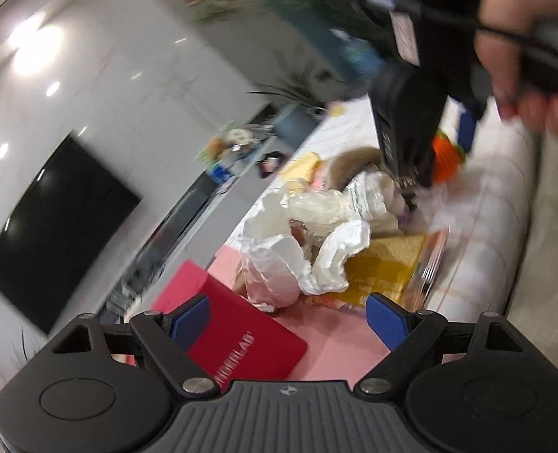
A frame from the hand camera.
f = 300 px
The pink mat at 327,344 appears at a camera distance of two hundred fifty-seven millimetres.
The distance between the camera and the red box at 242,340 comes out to two hundred sixty-four millimetres.
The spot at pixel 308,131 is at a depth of one thousand eight hundred nineteen millimetres.
